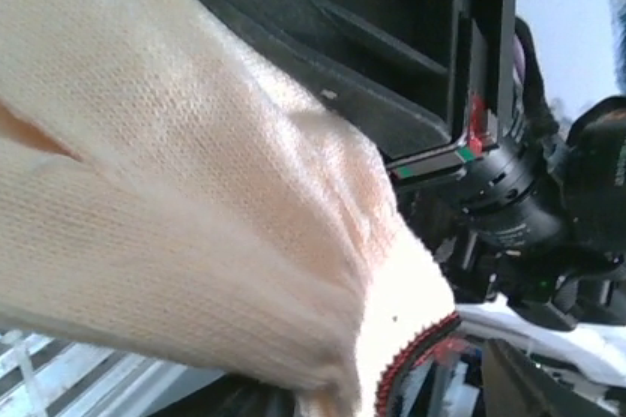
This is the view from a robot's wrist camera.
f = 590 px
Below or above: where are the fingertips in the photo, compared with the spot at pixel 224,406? above
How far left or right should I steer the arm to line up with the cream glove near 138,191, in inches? left by 1.8
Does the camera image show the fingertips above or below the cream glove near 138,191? below
